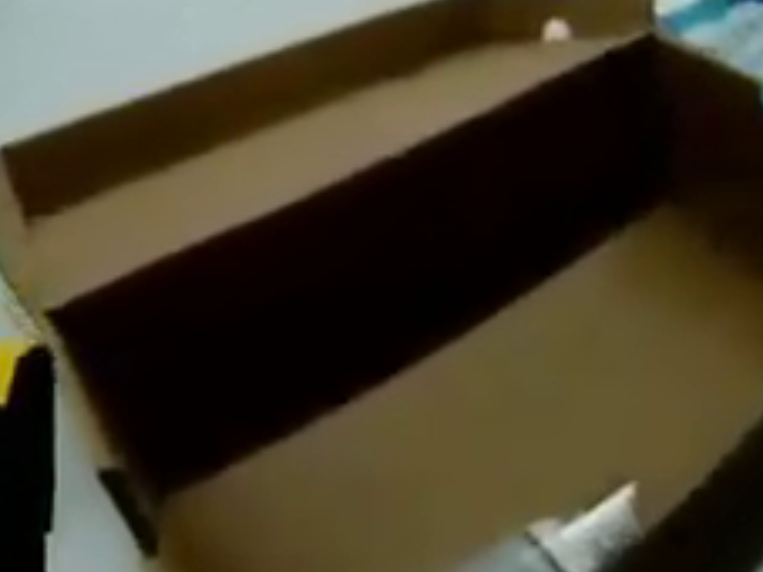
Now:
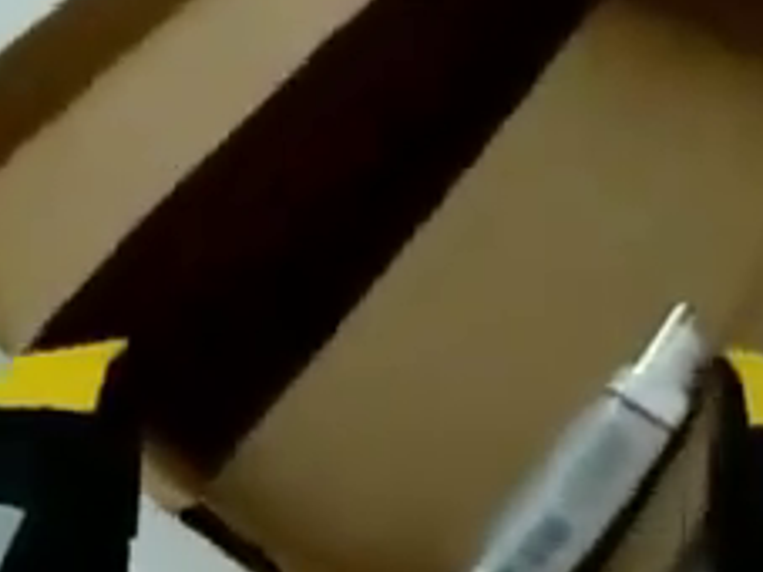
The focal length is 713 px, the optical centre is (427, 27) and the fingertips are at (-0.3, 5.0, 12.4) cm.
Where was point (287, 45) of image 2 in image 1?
[351, 158]
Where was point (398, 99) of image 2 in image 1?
[435, 236]
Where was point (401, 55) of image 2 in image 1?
[448, 197]
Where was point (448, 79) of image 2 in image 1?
[489, 234]
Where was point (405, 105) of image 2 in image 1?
[440, 244]
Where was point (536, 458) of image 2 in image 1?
[445, 571]
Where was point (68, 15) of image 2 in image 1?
[179, 95]
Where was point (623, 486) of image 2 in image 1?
out of view
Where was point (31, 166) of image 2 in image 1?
[107, 206]
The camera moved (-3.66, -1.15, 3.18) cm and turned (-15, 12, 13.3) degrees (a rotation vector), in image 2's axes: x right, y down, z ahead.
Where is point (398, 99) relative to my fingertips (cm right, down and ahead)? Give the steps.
Match in image 1: (435, 236)
Lens distortion: small
Corrected for the turn = (435, 236) rotated by (15, -12, -13.3) degrees = (313, 56)
Shift in x = 313 - 398 = -85 px
Pixels from centre = 313 - 427 = -114 px
Depth = (focal length * move right - pixels from centre * move ahead) / shift = (713 * (-3.66) - (-114) * 3.18) / (-85) = (-2609.58 - (-362.52)) / (-85) = -2247.06 / (-85) = 26.4 cm
Right of the camera = (x - centre x) * depth / focal length = (398 - 427) * 26.4 / 713 = -1.1 cm
Down from the camera = (y - centre y) * depth / focal length = (99 - 27) * 26.4 / 713 = 2.7 cm
Offset = (right, down, depth) - fingertips = (-1.1, 2.7, 26.4) - (-0.3, 5.0, 12.4) = (-0.8, -2.3, 14.0) cm
Between the fingers? no
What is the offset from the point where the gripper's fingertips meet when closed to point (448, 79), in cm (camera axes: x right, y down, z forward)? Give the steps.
Match in image 1: (489, 234)
Lens distortion: small
Corrected for the turn = (489, 234) rotated by (15, -12, -13.3) degrees = (363, 41)
Shift in x = 363 - 448 = -85 px
Pixels from centre = 363 - 427 = -64 px
Depth = (focal length * move right - pixels from centre * move ahead) / shift = (713 * (-3.66) - (-64) * 3.18) / (-85) = (-2609.58 - (-203.52)) / (-85) = -2406.06 / (-85) = 28.3 cm
Right of the camera = (x - centre x) * depth / focal length = (448 - 427) * 28.3 / 713 = 0.8 cm
Down from the camera = (y - centre y) * depth / focal length = (79 - 27) * 28.3 / 713 = 2.1 cm
Offset = (right, down, depth) - fingertips = (0.8, 2.1, 28.3) - (-0.3, 5.0, 12.4) = (1.1, -2.9, 15.9) cm
Between the fingers? no
